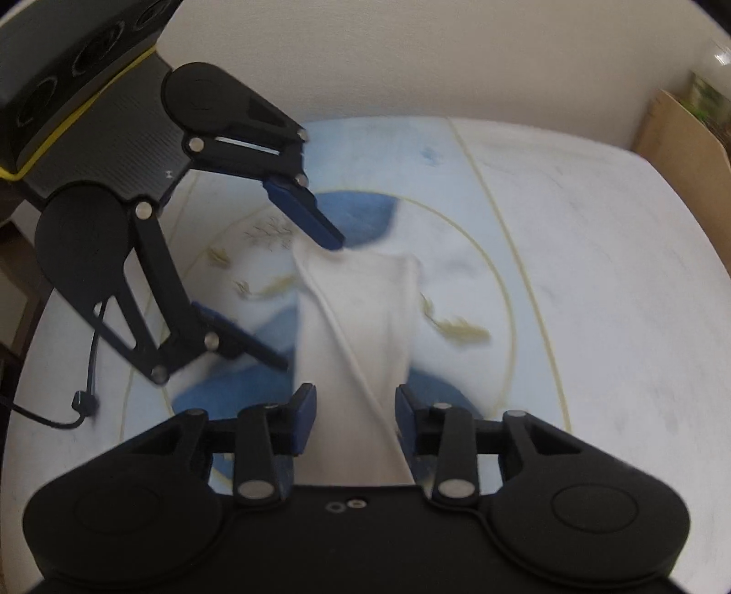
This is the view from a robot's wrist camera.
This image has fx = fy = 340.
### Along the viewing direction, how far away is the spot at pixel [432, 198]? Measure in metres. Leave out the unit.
0.280

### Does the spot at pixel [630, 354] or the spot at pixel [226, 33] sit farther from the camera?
spot at pixel [226, 33]

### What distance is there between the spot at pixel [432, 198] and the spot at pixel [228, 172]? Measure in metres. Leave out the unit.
0.186

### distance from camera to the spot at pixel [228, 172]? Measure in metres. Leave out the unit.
0.150

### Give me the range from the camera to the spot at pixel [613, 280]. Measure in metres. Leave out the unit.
0.224

